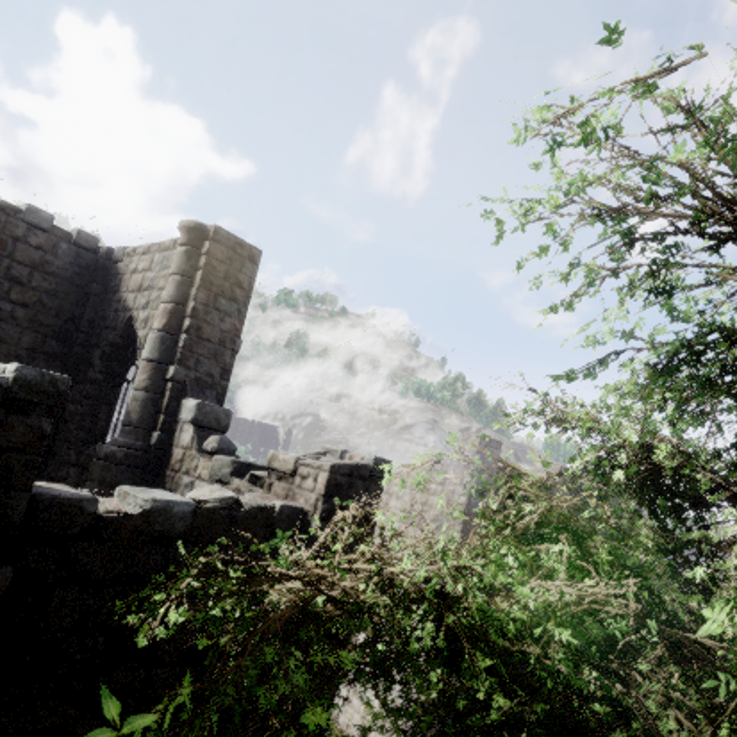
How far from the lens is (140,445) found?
1114 cm

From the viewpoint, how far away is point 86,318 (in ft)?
48.2

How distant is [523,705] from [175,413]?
9483 millimetres

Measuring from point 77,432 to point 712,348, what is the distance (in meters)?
14.0

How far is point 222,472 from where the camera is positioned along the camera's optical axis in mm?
9946

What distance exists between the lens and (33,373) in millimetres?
5170

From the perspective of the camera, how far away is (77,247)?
48.6ft

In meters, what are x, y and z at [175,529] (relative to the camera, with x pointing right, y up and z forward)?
(-2.25, -1.89, 6.71)

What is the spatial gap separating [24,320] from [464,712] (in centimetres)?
1424

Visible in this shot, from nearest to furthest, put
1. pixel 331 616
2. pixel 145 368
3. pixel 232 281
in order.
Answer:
1. pixel 331 616
2. pixel 145 368
3. pixel 232 281

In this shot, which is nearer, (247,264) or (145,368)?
(145,368)

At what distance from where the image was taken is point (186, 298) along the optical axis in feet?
38.9

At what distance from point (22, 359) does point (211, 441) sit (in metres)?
6.46

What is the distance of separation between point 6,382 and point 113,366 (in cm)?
953

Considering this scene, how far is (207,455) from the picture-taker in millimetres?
10650

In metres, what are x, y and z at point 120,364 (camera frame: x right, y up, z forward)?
(-6.00, 0.07, 14.11)

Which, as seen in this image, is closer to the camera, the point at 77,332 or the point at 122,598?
the point at 122,598

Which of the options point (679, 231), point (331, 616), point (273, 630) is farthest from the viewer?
point (331, 616)

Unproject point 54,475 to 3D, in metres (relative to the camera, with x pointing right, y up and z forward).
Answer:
(-7.45, -2.57, 13.77)

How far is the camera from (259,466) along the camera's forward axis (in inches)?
402

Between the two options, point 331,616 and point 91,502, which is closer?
point 331,616

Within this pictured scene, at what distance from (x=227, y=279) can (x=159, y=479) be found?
4300 mm

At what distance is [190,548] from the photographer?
6.89 m
